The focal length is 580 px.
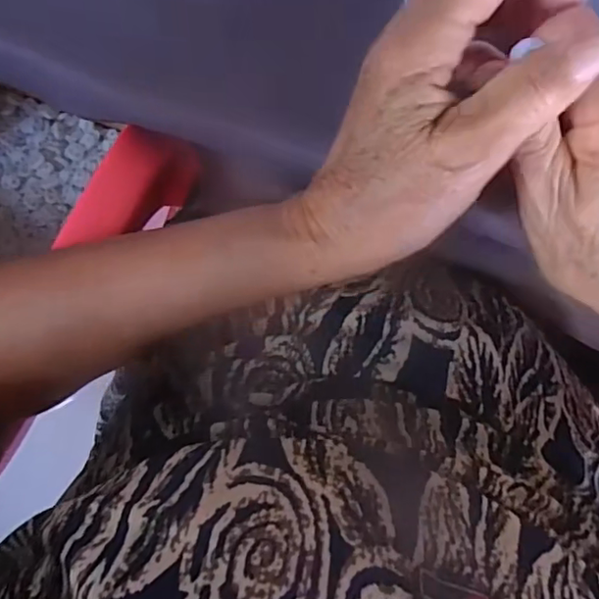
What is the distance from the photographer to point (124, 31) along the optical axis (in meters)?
0.332

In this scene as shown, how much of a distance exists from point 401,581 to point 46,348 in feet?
0.533

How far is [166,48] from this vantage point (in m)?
0.353

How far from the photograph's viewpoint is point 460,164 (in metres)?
0.189

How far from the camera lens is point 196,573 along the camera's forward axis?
0.177 metres

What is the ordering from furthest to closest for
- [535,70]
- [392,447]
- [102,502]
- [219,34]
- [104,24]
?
1. [219,34]
2. [104,24]
3. [392,447]
4. [102,502]
5. [535,70]

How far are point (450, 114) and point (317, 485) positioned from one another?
13.7cm

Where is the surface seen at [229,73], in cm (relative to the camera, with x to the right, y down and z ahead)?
(-4.6, -15.4, 38.1)

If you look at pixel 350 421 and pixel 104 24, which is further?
pixel 104 24

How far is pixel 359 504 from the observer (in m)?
0.210

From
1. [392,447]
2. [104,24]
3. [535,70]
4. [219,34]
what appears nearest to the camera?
[535,70]

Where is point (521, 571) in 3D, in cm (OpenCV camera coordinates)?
(7.9, 9.4, 21.2)

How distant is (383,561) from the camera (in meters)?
0.196

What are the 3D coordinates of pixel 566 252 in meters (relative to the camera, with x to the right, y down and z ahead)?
(0.104, -0.019, 0.220)

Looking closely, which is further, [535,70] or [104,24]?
[104,24]

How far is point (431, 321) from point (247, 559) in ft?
0.495

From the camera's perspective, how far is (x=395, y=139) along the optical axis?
0.193 meters

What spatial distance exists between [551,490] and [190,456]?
0.151 meters

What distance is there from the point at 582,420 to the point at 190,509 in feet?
0.663

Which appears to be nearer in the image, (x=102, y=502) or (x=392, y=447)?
(x=102, y=502)

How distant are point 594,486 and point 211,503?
193 millimetres

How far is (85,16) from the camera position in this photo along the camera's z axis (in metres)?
0.314

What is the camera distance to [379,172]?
19.6 centimetres
